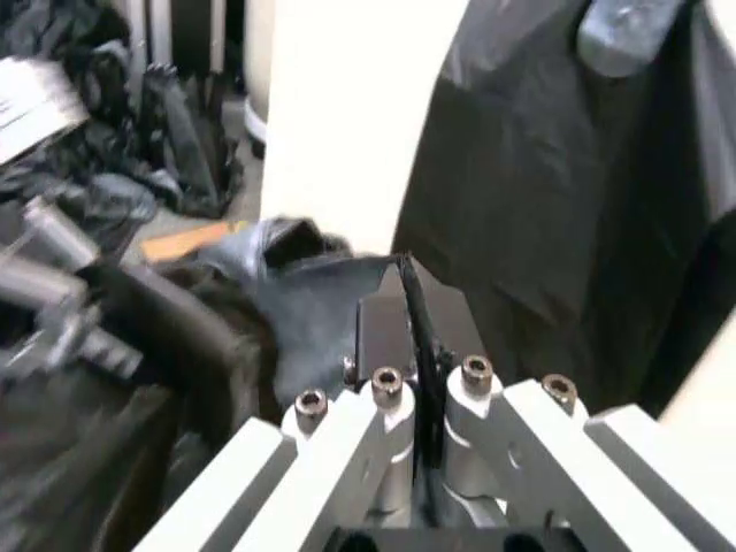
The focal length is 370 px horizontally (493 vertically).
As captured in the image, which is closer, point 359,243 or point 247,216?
point 359,243

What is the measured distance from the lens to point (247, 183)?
111.7 centimetres

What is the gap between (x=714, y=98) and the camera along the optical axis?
0.276 m

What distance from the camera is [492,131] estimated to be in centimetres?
38.6

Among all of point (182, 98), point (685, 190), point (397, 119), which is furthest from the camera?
point (182, 98)

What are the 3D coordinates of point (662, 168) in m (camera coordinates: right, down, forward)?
(0.246, -0.067, 0.303)

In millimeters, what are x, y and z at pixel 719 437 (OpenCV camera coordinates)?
(331, 111, 342)

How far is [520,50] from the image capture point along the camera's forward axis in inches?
14.00

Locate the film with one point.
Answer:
(421,367)

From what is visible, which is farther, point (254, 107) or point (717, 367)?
point (254, 107)

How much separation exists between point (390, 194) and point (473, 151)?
0.661 feet

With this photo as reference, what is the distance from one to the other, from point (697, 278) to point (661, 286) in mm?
25

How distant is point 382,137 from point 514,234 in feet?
0.844

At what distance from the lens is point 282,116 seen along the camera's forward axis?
2.534ft

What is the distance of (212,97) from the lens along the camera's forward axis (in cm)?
104.9

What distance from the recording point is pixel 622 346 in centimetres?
34.3

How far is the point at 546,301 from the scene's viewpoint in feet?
1.304

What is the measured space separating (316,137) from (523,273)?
0.438 metres
